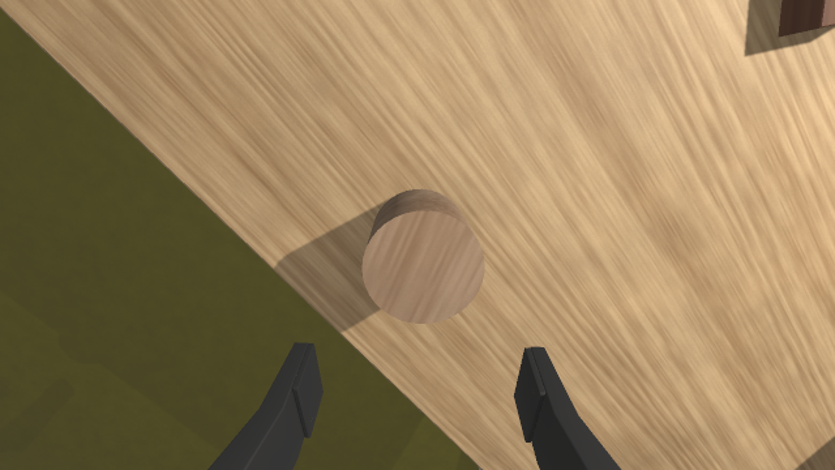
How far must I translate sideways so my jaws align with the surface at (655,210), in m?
0.140 right

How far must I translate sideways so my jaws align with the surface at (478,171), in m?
0.032 right

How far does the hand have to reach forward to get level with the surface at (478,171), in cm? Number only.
11.1

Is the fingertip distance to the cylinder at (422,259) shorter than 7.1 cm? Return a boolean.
true

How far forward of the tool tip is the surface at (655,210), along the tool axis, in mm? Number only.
112

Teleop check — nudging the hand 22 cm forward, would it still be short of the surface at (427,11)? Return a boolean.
false

